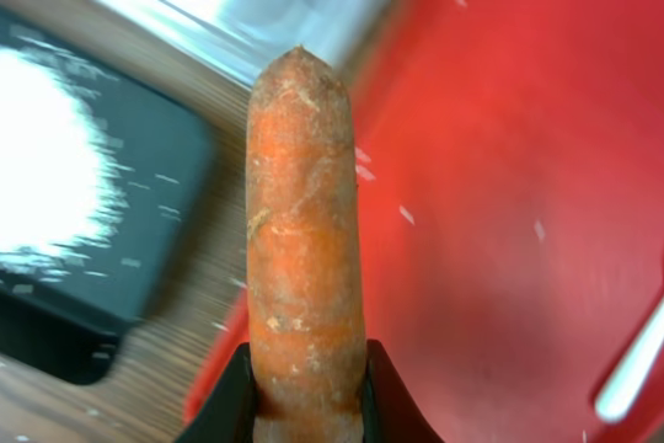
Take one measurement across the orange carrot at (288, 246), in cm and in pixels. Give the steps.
True size ~ 2.2 cm
Edge pixels: (247, 248), (358, 243)
Size in pixels = sqrt((358 - 247)**2 + (248 - 243)**2) = 111 px
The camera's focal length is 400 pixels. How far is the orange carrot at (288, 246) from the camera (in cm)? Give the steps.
Depth = focal length * true size / size in pixels = 400 * 2.2 / 111 = 7.9 cm
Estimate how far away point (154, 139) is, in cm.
23.6
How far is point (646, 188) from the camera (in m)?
0.241
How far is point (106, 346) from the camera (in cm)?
27.2
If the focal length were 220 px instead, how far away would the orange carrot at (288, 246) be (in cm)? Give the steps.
Depth = focal length * true size / size in pixels = 220 * 2.2 / 111 = 4.4 cm
